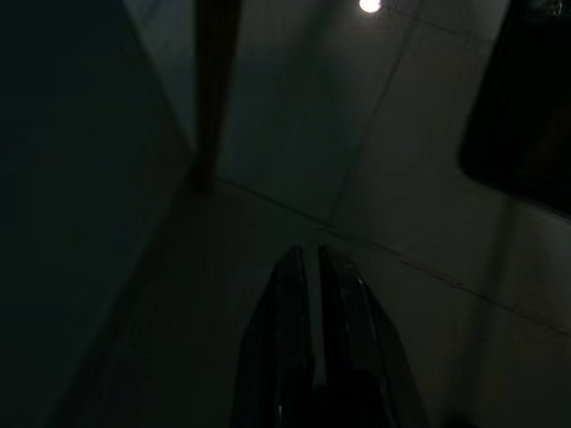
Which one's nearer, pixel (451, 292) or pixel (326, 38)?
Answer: pixel (451, 292)
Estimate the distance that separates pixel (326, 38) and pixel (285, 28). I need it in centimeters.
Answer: 10.3
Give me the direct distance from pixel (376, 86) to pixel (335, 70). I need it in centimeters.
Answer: 10.2
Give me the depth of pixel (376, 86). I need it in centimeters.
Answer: 84.6
